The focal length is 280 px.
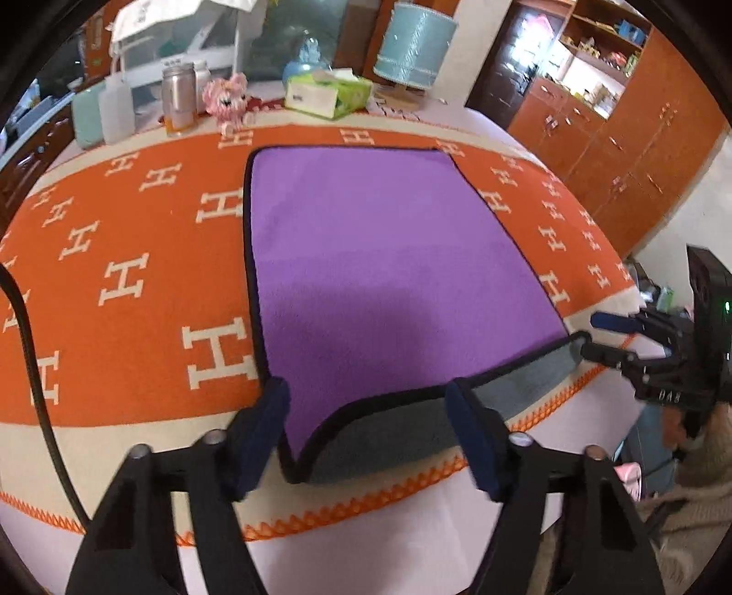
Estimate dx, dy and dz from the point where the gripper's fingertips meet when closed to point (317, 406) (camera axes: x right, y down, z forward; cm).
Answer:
(-2.8, 2.2, 2.9)

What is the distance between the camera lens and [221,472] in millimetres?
62

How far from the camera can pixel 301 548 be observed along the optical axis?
0.115 meters

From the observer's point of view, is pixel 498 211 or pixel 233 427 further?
pixel 498 211

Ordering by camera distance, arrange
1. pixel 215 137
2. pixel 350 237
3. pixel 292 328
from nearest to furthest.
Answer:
pixel 292 328, pixel 350 237, pixel 215 137

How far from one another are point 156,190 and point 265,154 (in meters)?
0.132

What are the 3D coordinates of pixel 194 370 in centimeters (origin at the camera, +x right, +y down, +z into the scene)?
(-10.8, 3.8, 15.3)

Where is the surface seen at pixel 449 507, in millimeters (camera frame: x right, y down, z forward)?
(55, 129, 145)

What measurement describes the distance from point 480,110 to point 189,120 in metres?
3.373

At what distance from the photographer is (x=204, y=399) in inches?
5.76

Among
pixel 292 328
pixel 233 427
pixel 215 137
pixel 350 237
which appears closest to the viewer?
pixel 233 427

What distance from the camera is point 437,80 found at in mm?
589

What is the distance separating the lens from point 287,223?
227 mm

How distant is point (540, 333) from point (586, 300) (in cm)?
15.2

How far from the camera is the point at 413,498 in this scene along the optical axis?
0.145 m

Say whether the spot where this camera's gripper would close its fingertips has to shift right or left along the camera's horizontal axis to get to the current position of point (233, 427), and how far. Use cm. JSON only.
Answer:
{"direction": "left", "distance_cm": 4.2}

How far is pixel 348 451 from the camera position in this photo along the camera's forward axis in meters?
0.129

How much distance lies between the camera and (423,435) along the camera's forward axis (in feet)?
0.487

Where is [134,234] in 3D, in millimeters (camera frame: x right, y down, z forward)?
(-214, -71, 191)

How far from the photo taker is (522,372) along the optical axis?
0.189m

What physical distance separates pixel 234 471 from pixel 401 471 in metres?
0.119

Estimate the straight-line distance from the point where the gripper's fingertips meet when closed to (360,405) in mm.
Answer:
16

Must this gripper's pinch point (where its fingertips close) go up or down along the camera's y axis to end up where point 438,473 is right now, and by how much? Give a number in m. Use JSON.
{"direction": "down", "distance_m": 0.070}

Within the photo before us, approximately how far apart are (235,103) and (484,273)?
1.248 feet

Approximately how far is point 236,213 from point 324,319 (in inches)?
5.34

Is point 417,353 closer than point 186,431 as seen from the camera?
No
